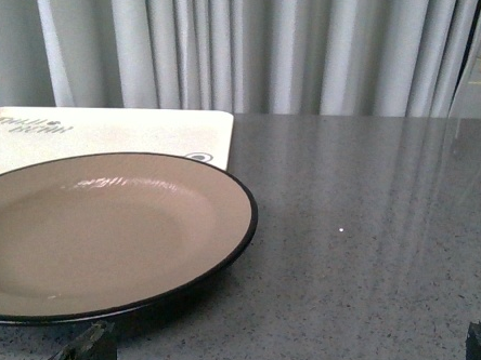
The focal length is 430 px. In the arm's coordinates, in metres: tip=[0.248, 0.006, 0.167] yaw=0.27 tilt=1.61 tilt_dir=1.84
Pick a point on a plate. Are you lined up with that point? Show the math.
Plate: pixel (81, 238)
Spot straight below the gripper: below the picture
Error right in the picture: about -0.137 m
Error up in the picture: about 0.210 m
Picture right, in the arm's axes = (cos(yaw), sin(yaw)) = (cos(0.27), sin(0.27)) = (0.964, 0.267)
Picture up, in the arm's axes = (-sin(yaw), cos(yaw)) = (-0.267, 0.964)
Move = error right * picture right + error up * picture up = -0.137 * (0.964, 0.267) + 0.210 * (-0.267, 0.964) = (-0.188, 0.166) m
Target = tip + move = (0.248, 0.006) + (-0.188, 0.166) = (0.060, 0.172) m
Length of the move = sqrt((-0.188)^2 + 0.166^2) = 0.251 m
Lined up (within 0.02 m)? 0.251 >= 0.02, so no
